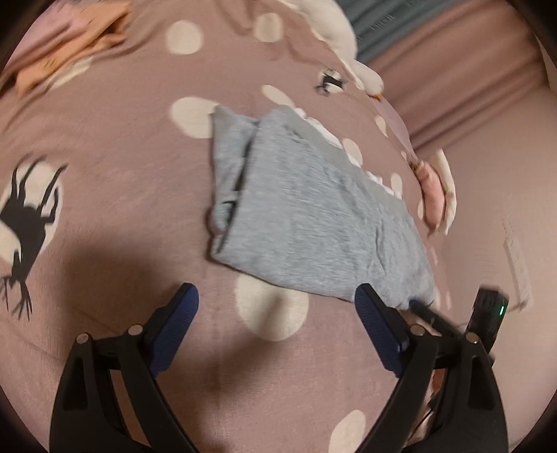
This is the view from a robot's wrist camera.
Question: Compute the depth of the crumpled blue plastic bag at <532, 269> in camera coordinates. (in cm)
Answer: no crumpled blue plastic bag in view

